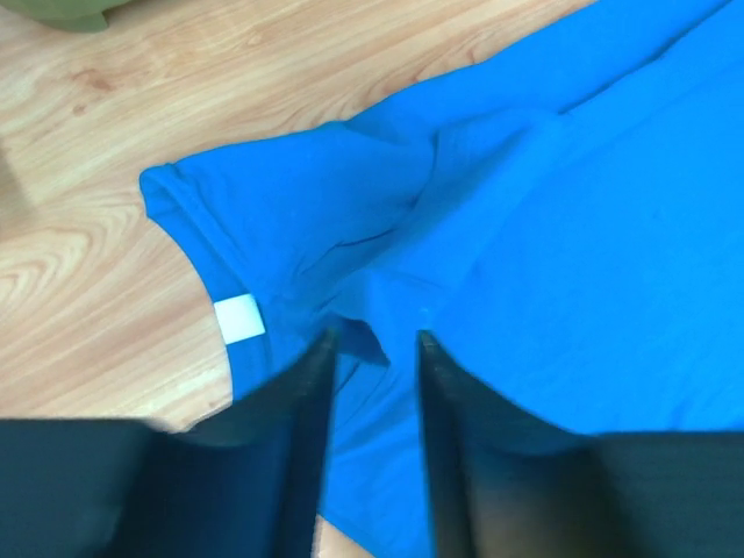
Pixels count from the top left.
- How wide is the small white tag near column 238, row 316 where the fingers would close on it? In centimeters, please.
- Around 2.5 centimeters
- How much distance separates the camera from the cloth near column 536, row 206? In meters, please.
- Around 0.290 meters
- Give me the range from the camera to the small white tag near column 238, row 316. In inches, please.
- Around 10.8 inches
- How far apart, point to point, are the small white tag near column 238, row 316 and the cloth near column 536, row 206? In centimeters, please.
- Around 19.9 centimeters
